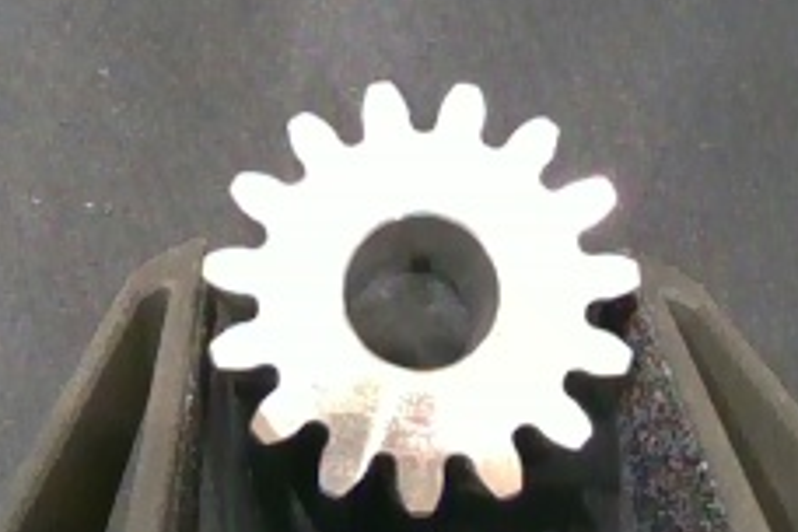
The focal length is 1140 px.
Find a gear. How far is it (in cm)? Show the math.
Position in the image: (425, 204)
Edge pixels: (421, 134), (421, 512)
Apparent size = 512 - 134 = 378 px
Physical size ≈ 3.7 cm
Distance from the camera = focal length * physical size / apparent size = 1140 * 3.7 / 378 = 11.2 cm
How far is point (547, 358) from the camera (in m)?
0.109
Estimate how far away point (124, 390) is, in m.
0.103
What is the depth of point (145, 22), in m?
0.138
